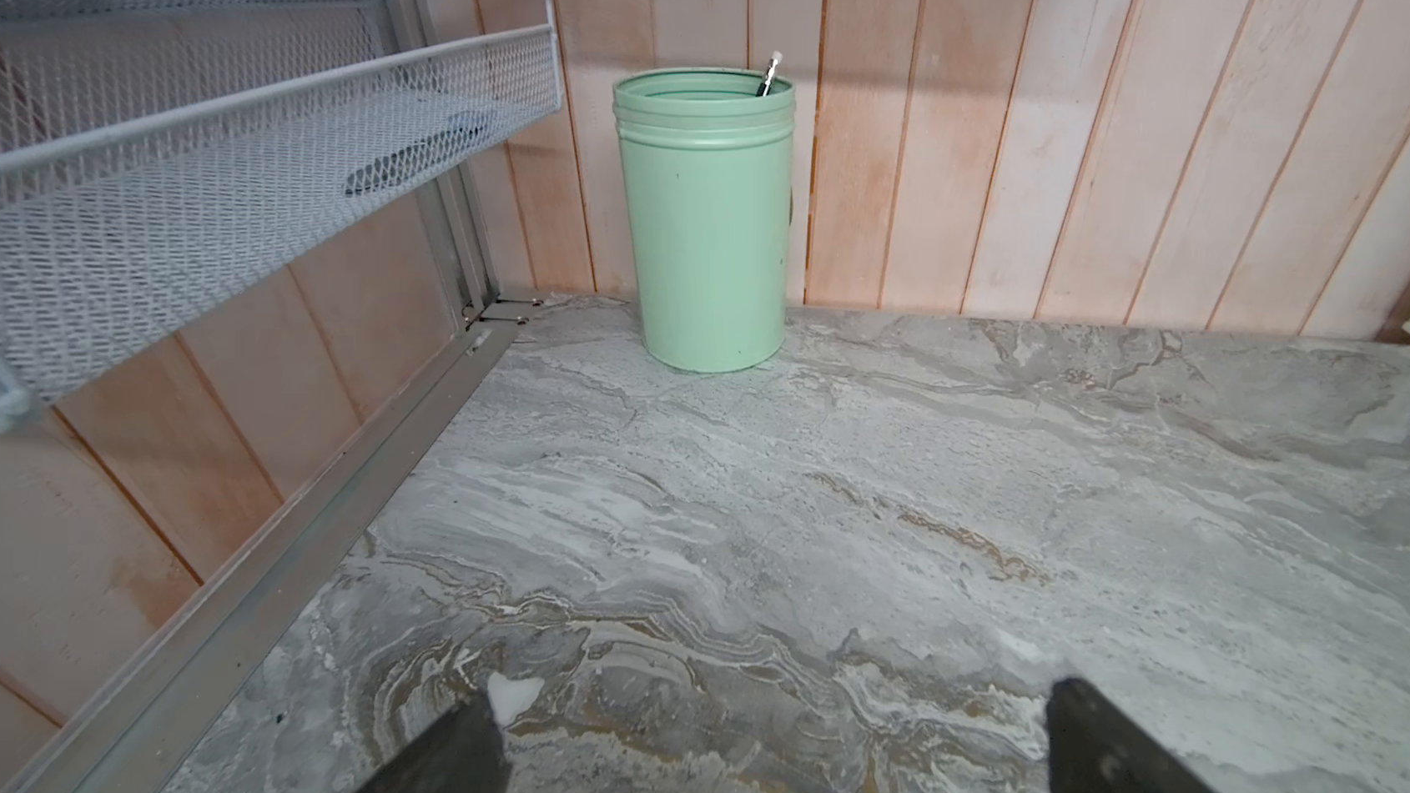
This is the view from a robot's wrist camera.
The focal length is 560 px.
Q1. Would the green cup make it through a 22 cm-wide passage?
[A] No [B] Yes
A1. [B]

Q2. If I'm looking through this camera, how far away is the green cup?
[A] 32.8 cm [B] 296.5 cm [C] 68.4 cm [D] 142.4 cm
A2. [A]

